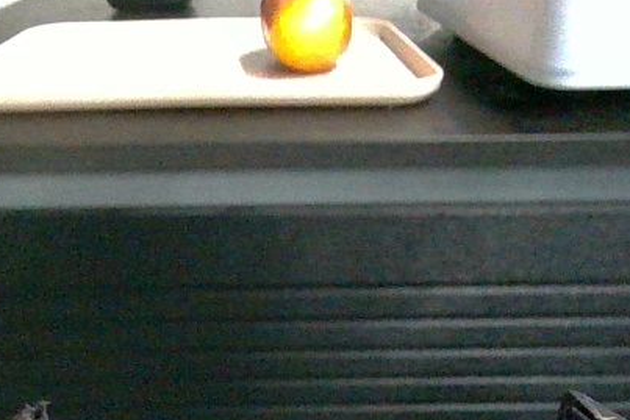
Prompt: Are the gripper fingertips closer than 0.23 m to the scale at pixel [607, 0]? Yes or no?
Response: No

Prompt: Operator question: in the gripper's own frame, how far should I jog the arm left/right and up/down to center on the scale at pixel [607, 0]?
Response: Right: 0.169 m, up: 0.030 m

